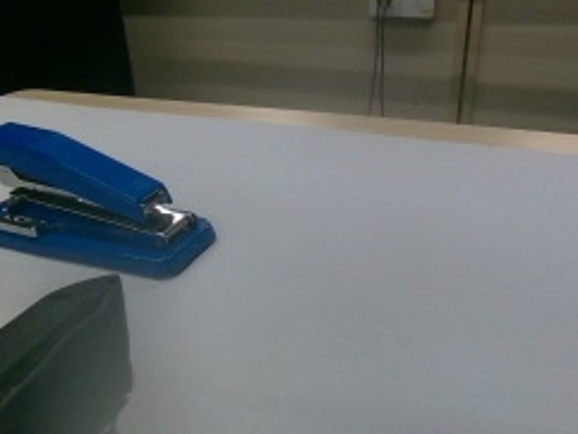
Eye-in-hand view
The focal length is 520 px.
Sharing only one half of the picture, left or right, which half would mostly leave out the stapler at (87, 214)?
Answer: right
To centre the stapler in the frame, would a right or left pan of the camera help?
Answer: left
